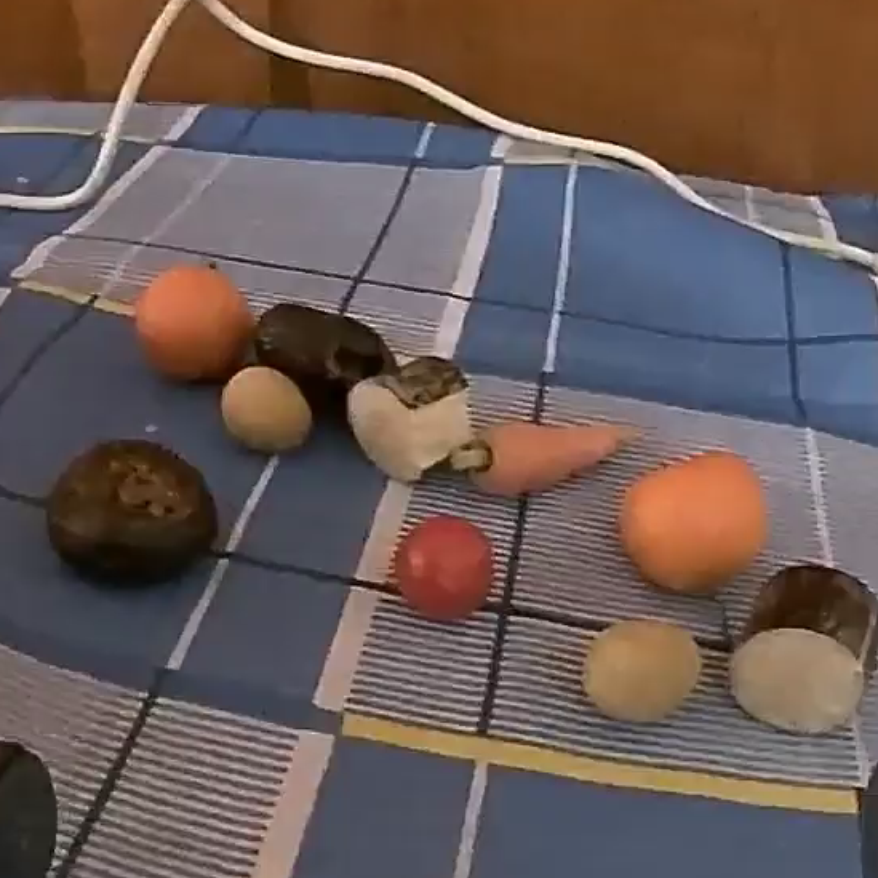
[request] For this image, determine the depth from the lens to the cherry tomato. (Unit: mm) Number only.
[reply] 245
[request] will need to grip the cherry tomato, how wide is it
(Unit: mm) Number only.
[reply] 25
